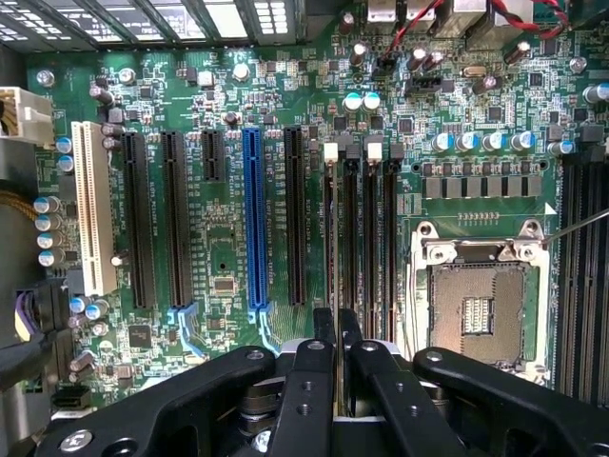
Query: Is the gap between the camera and the point at (x=147, y=438) smaller than 4cm? Yes or no?
Result: no
Query: Please tell me the depth of the point at (x=350, y=179) as seen from the camera.
Result: ~19.1cm
Query: Let me know the depth of the point at (x=242, y=417).
Result: ~10.4cm
Query: How far apart are the point at (x=242, y=417) and the point at (x=386, y=13) in real space, point to point?
Result: ~17.6cm
